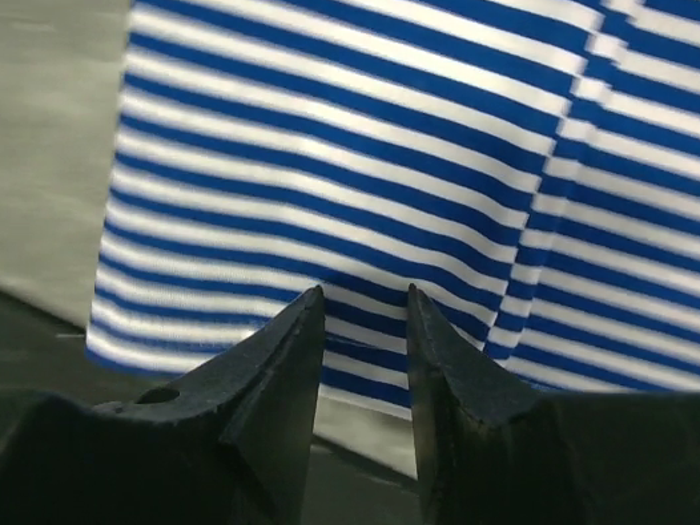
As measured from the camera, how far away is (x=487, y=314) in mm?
147

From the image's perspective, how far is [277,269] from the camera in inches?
5.99

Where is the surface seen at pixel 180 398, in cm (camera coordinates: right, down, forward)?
(-2.4, 1.9, 7.7)

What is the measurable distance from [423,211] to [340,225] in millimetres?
23

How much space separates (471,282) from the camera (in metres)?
0.14

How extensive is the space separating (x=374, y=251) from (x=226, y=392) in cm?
7.3

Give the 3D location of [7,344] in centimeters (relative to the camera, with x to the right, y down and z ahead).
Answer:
(-11.4, 2.7, 18.2)

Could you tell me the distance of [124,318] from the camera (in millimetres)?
169

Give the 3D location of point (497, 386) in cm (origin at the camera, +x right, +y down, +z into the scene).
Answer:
(2.3, 1.9, 8.0)

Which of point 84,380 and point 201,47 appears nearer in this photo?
point 201,47

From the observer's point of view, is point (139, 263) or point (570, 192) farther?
point (139, 263)

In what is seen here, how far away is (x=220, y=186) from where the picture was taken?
0.15 m

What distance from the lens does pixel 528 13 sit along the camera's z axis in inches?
4.67

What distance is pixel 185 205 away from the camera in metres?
0.15

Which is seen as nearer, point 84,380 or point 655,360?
point 655,360

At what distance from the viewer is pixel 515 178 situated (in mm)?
132

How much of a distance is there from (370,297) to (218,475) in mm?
90

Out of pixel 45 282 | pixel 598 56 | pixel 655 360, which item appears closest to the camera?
pixel 598 56

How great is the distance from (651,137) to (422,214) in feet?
0.20

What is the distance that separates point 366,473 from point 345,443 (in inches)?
0.50

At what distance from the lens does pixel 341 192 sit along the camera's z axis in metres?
0.14

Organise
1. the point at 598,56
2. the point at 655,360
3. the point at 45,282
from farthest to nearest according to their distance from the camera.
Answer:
the point at 45,282, the point at 655,360, the point at 598,56
